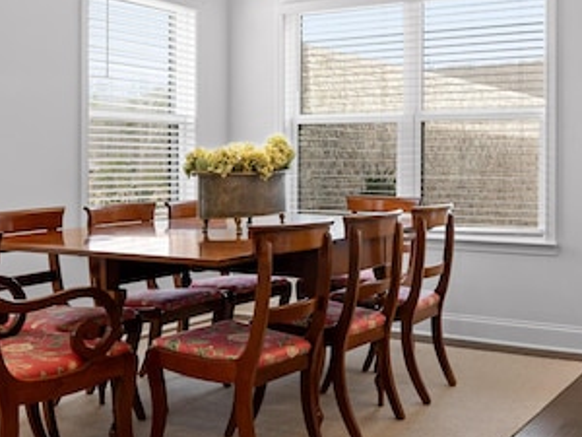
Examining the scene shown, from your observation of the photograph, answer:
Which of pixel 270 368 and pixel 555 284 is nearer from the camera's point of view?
pixel 270 368

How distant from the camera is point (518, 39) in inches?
186

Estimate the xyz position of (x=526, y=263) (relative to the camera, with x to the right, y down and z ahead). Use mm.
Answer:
(1420, 270, 4678)

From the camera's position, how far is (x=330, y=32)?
5.50 metres

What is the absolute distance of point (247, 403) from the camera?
2599 millimetres

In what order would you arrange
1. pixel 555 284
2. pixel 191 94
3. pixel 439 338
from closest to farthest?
pixel 439 338 < pixel 555 284 < pixel 191 94

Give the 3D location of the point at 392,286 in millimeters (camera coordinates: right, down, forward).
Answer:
(423, 279, 3261)

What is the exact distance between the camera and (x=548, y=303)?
4616mm

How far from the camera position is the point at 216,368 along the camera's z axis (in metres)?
2.68

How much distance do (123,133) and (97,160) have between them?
11.3 inches

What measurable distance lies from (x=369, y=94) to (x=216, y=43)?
122cm

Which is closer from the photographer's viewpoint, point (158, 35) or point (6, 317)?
point (6, 317)

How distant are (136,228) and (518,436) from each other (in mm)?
1865

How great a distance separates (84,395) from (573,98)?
308cm

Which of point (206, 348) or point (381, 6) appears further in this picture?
point (381, 6)

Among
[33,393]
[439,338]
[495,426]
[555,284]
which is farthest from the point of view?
[555,284]

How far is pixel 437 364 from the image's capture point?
425 centimetres

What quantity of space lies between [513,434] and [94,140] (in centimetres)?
306

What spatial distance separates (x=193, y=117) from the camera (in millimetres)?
5611

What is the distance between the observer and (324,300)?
2.84m

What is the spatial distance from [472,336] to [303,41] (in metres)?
2.38

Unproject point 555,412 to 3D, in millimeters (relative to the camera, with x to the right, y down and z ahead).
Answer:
(1161, 850, 3421)

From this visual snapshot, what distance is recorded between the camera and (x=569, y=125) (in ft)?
14.8
